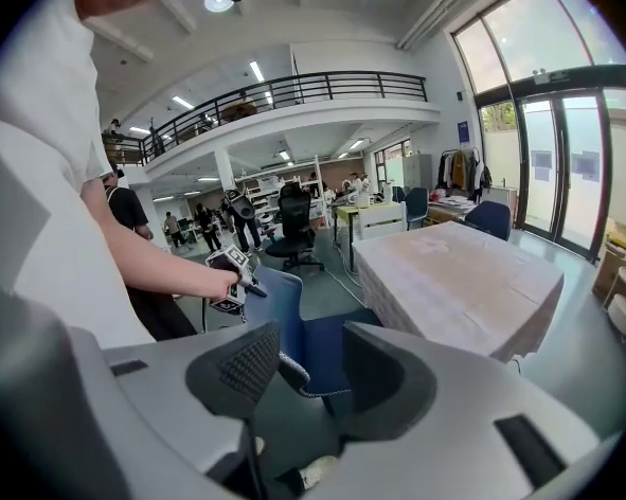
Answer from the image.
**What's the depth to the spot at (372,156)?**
Depth: 504.3 cm.

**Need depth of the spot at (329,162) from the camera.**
I'd say 532.9 cm.

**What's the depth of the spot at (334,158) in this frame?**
522.6 cm from the camera.

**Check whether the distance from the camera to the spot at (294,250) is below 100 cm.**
no

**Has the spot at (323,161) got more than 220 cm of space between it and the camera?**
yes

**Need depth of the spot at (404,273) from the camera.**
Maybe 48.9 cm.

